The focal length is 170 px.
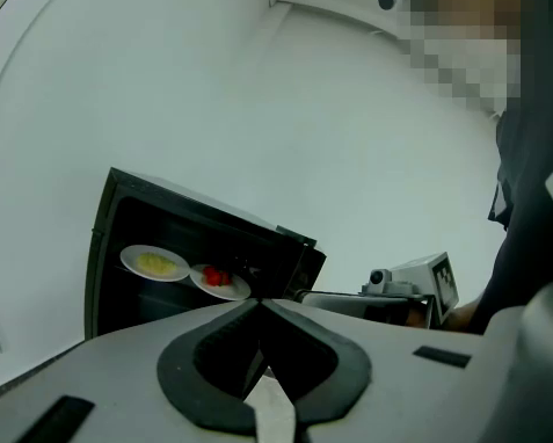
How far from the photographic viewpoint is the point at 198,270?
37.6 cm

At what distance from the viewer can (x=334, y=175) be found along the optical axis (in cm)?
94.5

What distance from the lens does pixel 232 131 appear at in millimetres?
938

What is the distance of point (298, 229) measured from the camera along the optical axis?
95.5 cm

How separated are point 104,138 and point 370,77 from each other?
1528mm

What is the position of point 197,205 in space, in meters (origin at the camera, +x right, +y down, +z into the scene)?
(-0.129, -0.025, 0.267)

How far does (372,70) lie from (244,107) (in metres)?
0.96

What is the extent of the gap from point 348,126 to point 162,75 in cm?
99.4

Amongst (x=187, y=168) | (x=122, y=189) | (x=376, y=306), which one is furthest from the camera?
(x=187, y=168)

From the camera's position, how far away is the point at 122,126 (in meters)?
0.44

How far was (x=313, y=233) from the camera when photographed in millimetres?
955

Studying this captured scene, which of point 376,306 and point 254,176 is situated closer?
point 376,306

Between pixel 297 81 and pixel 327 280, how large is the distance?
1.22 metres

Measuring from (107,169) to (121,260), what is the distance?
17.73 inches

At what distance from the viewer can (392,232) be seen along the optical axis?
95.3 cm

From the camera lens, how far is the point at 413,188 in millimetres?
946

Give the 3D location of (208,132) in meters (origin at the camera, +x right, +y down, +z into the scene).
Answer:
(-0.405, -0.536, 0.928)

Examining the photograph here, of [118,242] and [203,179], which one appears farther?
[203,179]

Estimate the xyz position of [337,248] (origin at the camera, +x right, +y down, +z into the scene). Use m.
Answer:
(0.342, 0.152, 0.956)

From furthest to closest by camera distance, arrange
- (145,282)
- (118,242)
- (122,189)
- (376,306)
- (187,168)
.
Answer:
1. (187,168)
2. (145,282)
3. (118,242)
4. (122,189)
5. (376,306)

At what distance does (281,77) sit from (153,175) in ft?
3.21

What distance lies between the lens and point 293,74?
0.93 metres

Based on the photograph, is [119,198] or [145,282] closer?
[119,198]
